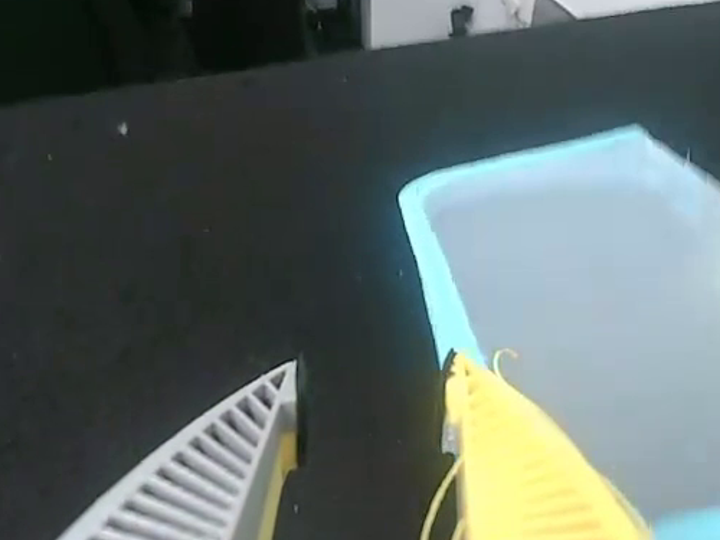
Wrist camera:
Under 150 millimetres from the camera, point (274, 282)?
No
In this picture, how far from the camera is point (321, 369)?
268 millimetres
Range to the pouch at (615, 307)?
283 millimetres
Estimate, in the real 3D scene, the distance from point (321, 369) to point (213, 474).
179 millimetres
